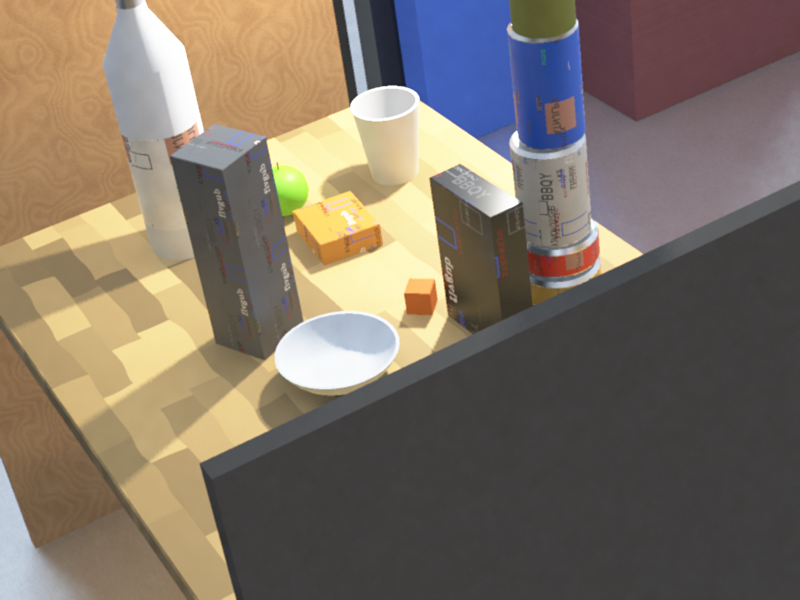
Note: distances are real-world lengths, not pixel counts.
I'd like to know the distance between the point at (763, 361) and the point at (485, 100). Reply in plain English. 6.1 feet or so.
Check whether the point at (60, 234) lies at a greater depth than the can near (552, 193). yes
Is the point at (602, 214) nearer the camera than the bowl near (337, 352) is? no
distance from camera to the box near (480, 249)? Reply in plain English. Depth: 4.9 feet.
Is distance camera to the point at (486, 186) smaller than 2 feet? no
Let me know the depth of the point at (485, 100). Reply in plain English. The point at (485, 100) sits about 10.1 feet away.
Checking: how far is the point at (599, 270) from my camera right now? Reply in plain English. 5.2 feet, roughly.
Measured from the camera, is the point at (306, 241) farther than the point at (763, 361)? yes
